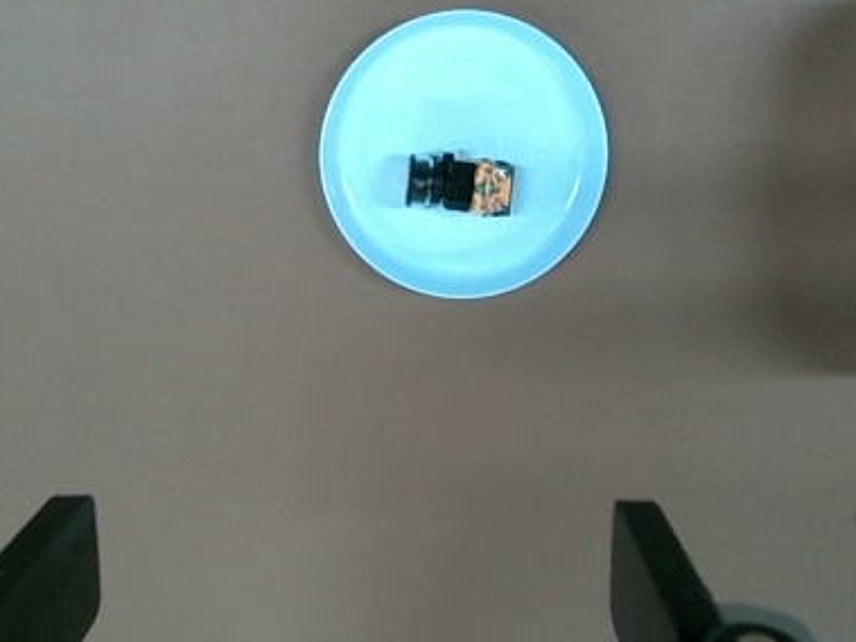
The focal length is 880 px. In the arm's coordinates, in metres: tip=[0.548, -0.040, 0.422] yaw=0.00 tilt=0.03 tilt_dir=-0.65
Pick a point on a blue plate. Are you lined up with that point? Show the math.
Blue plate: pixel (464, 82)
Spot straight below the gripper: (379, 244)
Gap right in the picture ~ 0.058 m
Gap up in the picture ~ 0.105 m
Picture right, in the arm's axes = (cos(yaw), sin(yaw)) = (cos(0.00), sin(0.00)) = (1.000, 0.000)
Picture up, in the arm's axes = (-sin(yaw), cos(yaw)) = (0.000, 1.000)
Move = gap right * picture right + gap up * picture up = 0.058 * (1.000, 0.000) + 0.105 * (0.000, 1.000) = (0.058, 0.105) m
New position = tip + move = (0.548, -0.040) + (0.058, 0.105) = (0.606, 0.065) m
Distance to move = sqrt(0.058**2 + 0.105**2) = 0.120 m
Lined up (within 0.02 m)? 0.120 >= 0.02, so no
